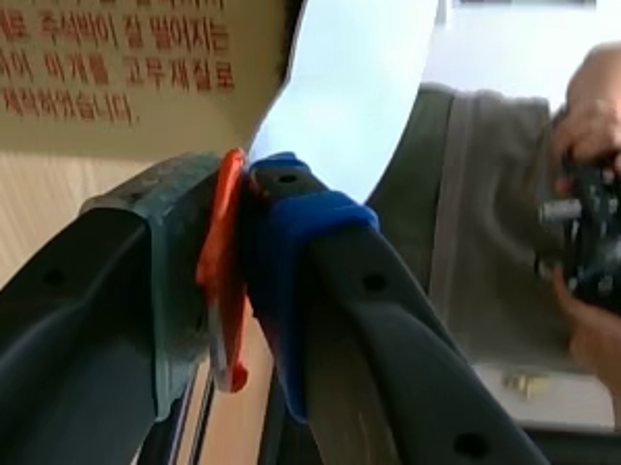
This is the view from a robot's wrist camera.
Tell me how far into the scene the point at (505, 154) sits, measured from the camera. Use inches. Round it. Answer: Depth: 40 in.
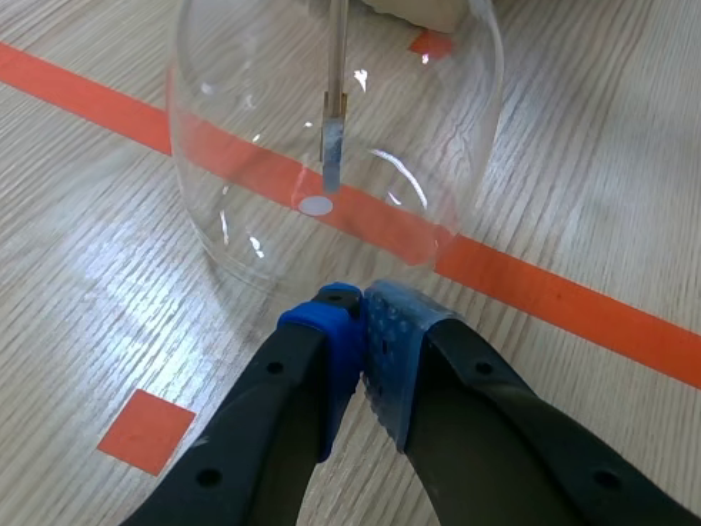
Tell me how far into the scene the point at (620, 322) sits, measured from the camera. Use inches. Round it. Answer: Depth: 7 in.
